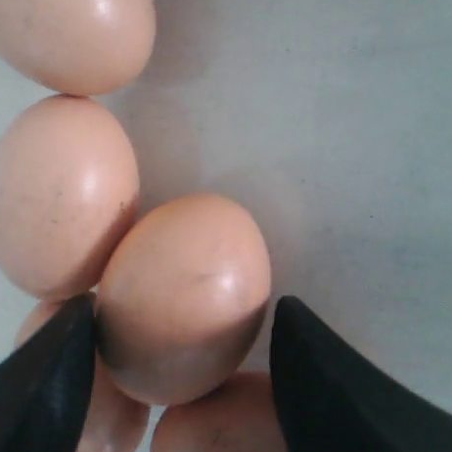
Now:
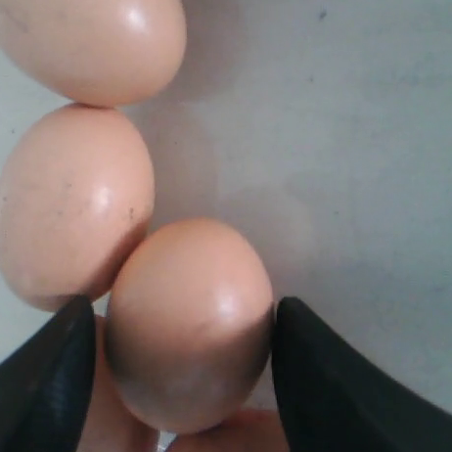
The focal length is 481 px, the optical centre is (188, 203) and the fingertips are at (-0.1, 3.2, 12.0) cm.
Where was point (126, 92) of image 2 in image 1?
[101, 83]
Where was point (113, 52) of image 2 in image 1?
[85, 42]
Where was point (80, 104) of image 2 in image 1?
[60, 94]
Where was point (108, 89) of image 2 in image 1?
[84, 81]
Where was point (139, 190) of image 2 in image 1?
[124, 180]
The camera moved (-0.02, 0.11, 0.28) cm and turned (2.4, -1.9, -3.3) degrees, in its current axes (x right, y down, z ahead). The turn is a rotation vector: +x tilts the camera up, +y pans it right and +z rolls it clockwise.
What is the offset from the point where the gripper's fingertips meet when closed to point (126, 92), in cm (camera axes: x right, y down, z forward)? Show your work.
Match in image 1: (101, 83)
Lens distortion: small
Corrected for the turn = (101, 83) rotated by (-2.4, 1.9, 3.3) degrees = (124, 100)
Parallax in y = 100 − 92 = 8 px, too small to triangulate
Depth ≈ 10.9 cm
Right of the camera = (x − centre x) × depth ÷ focal length = (126 − 188) × 10.9 ÷ 481 = -1.4 cm
Down from the camera = (y − centre y) × depth ÷ focal length = (92 − 203) × 10.9 ÷ 481 = -2.5 cm
From the fingertips = (right, down, depth) − fingertips = (-1.4, -2.5, 10.9) − (-0.1, 3.2, 12.0) = (-1.3, -5.7, -1.1) cm
Between the fingers? no
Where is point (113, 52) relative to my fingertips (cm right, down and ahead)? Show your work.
Match in image 1: (85, 42)
Lens distortion: small
Corrected for the turn = (85, 42) rotated by (-2.4, 1.9, 3.3) degrees = (111, 60)
Parallax in y = 60 − 52 = 8 px, too small to triangulate
Depth ≈ 10.1 cm
Right of the camera = (x − centre x) × depth ÷ focal length = (113 − 188) × 10.1 ÷ 481 = -1.6 cm
Down from the camera = (y − centre y) × depth ÷ focal length = (52 − 203) × 10.1 ÷ 481 = -3.2 cm
From the fingertips = (right, down, depth) − fingertips = (-1.6, -3.2, 10.1) − (-0.1, 3.2, 12.0) = (-1.5, -6.4, -1.9) cm
Between the fingers? no
